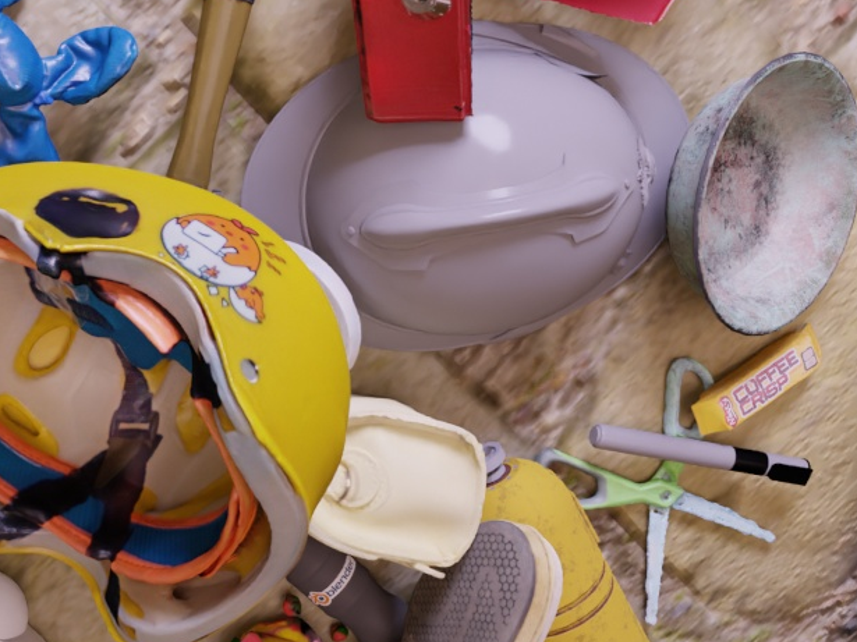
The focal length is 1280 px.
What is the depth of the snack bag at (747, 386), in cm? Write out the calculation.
Opposite edges: (696, 426), (817, 340)
Actual size ≈ 8.9 cm
Apparent size = √((817 - 696)² + (426 - 340)²) = 148 px
Distance = focal length · actual size / apparent size = 1280 · 8.9 / 148 = 77.0 cm
